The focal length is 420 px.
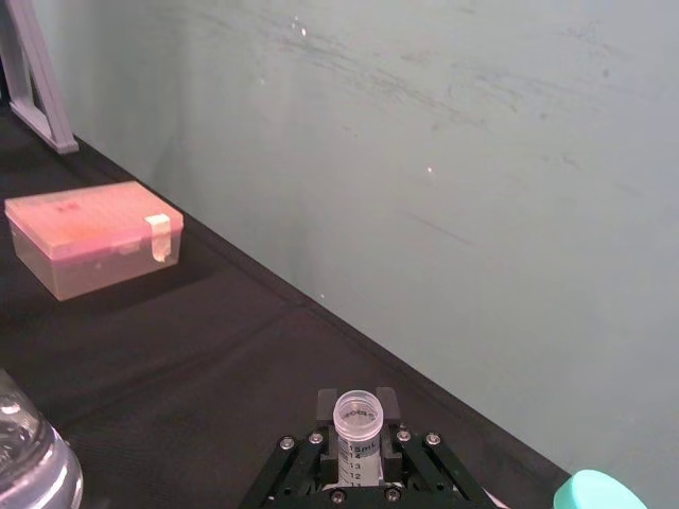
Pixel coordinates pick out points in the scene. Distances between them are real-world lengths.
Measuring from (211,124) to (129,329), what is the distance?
716 mm

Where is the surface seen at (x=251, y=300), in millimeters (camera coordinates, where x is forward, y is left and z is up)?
(402, 83, -44)

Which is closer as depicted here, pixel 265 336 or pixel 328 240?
pixel 265 336

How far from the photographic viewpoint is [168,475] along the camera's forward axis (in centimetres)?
26.3

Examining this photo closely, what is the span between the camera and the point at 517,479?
317 millimetres

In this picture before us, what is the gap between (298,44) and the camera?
0.759 meters

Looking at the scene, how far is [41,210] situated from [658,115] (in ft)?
2.157

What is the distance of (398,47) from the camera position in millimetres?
655

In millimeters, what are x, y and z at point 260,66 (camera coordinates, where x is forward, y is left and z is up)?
(820, 153, 373)

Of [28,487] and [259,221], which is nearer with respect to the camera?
[28,487]

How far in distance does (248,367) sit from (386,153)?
49.2cm

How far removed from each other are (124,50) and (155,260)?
3.014 ft

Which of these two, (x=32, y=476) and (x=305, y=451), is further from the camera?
(x=32, y=476)

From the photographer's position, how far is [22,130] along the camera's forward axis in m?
0.576

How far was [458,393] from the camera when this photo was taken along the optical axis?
79.5cm

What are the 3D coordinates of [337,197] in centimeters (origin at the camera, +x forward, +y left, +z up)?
(81.1, 0.0, 11.2)

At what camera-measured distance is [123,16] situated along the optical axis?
101.3 centimetres

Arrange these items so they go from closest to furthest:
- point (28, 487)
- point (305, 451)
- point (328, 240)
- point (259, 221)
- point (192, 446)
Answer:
point (305, 451) < point (28, 487) < point (192, 446) < point (328, 240) < point (259, 221)

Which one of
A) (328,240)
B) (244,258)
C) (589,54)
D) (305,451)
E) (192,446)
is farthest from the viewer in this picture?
(328,240)

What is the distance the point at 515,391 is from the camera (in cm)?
72.5

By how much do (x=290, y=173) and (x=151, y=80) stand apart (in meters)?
0.481

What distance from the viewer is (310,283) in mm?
932

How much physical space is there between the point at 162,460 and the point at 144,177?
1072mm
